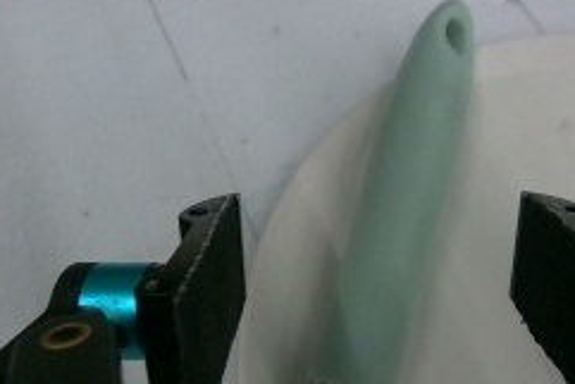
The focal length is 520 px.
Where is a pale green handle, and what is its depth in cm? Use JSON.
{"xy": [356, 363], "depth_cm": 12.5}
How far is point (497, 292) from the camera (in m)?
0.146
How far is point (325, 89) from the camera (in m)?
0.188
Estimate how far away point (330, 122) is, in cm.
18.2
